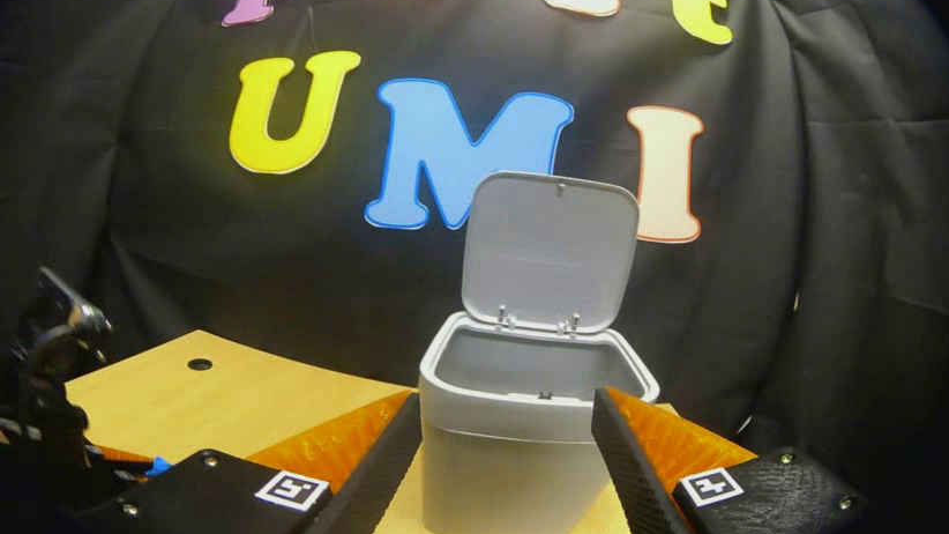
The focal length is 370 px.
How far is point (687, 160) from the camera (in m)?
0.653
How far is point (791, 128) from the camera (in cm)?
63.5
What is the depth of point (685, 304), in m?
0.682
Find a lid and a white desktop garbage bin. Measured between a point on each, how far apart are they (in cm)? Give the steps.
Lid: pixel (550, 228), depth ~ 41.4 cm
White desktop garbage bin: pixel (524, 351), depth ~ 43.9 cm
Gap across the image ~ 17.5 cm
Depth gap = 43.9 - 41.4 = 2.5 cm
Total distance = sqrt(gap across the image**2 + depth gap**2) = sqrt(17.5**2 + 2.5**2) = 17.7 cm
